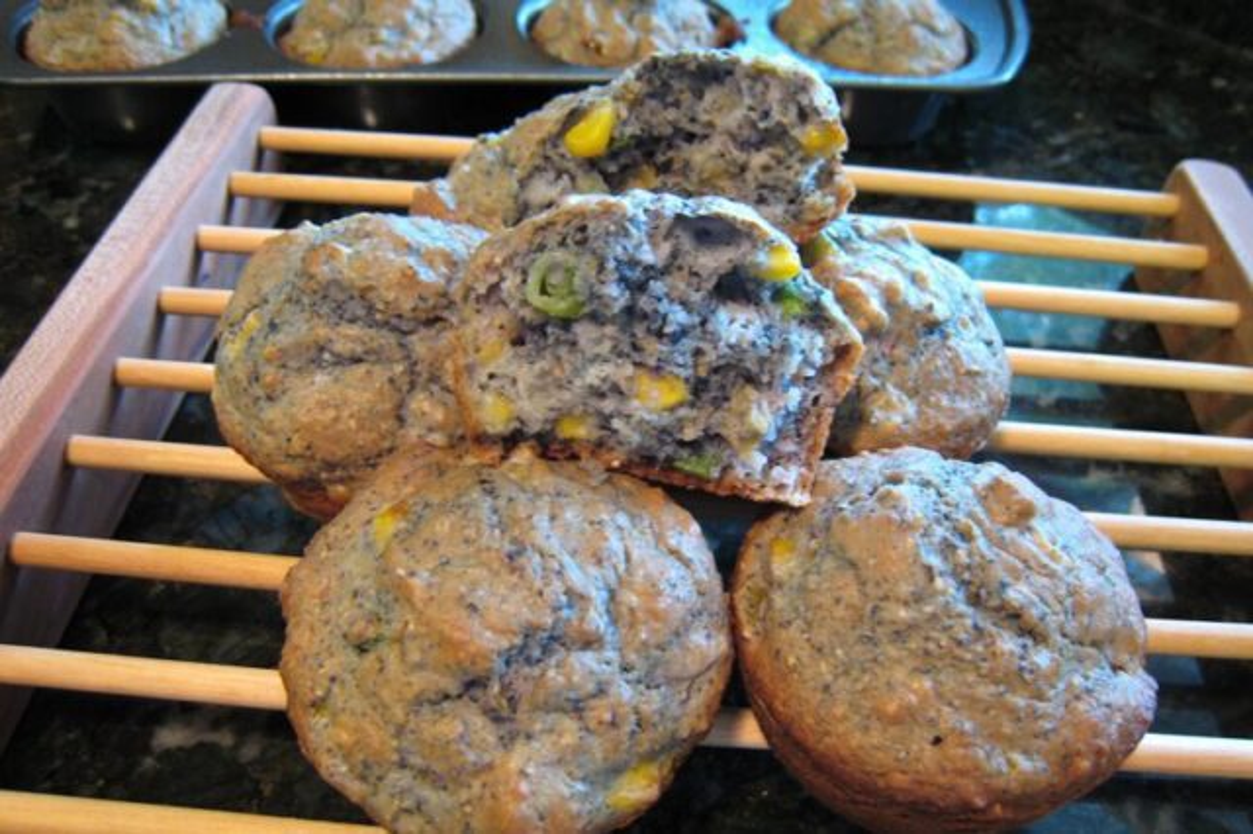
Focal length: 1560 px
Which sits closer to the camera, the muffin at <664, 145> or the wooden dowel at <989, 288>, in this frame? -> muffin
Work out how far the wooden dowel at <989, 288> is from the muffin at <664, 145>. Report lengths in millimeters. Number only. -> 93
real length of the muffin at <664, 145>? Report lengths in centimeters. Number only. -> 7.5
